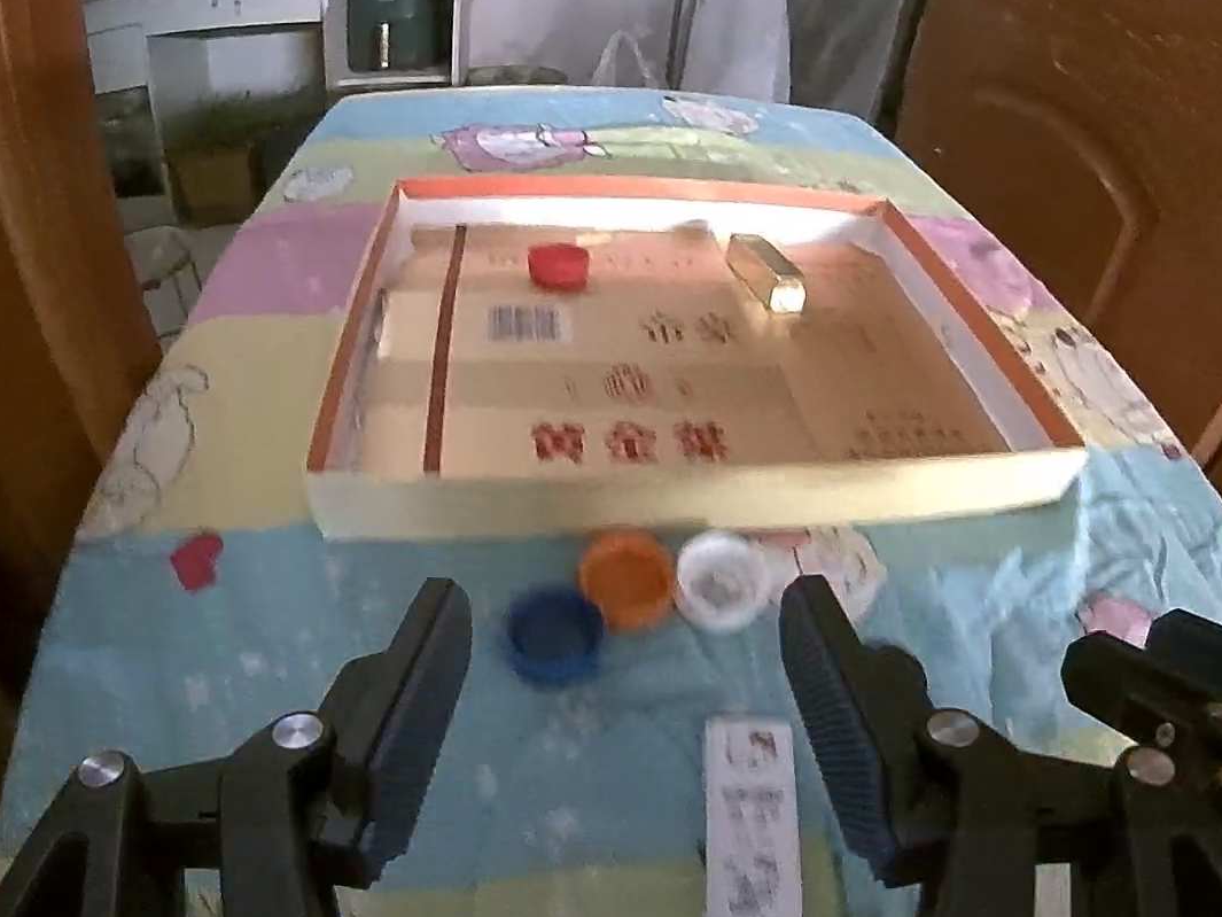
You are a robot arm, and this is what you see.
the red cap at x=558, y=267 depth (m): 0.336
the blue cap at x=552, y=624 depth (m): 0.200
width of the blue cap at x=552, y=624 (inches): 1.1
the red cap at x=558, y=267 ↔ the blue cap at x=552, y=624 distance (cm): 18.9
